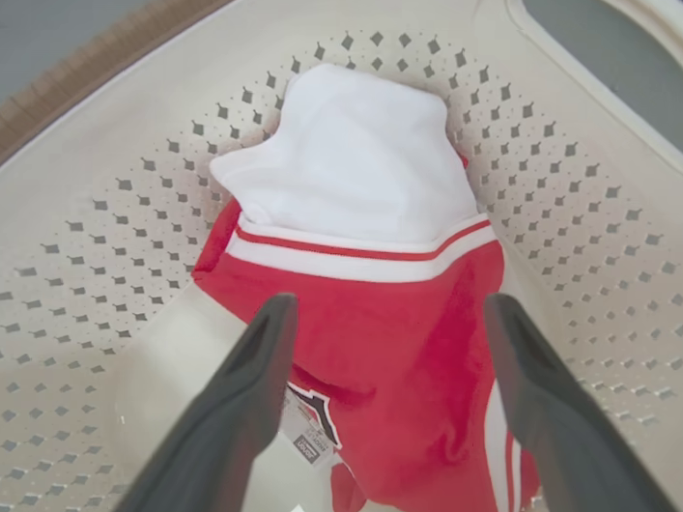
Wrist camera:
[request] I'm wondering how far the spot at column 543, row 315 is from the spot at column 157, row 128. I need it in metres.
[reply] 0.203 m
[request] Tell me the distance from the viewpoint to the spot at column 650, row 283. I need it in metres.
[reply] 0.169 m
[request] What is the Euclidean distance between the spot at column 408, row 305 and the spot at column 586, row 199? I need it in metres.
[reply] 0.085 m
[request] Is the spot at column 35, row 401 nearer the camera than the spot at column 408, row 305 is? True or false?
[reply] false
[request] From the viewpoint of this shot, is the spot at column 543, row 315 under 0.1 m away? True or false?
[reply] false
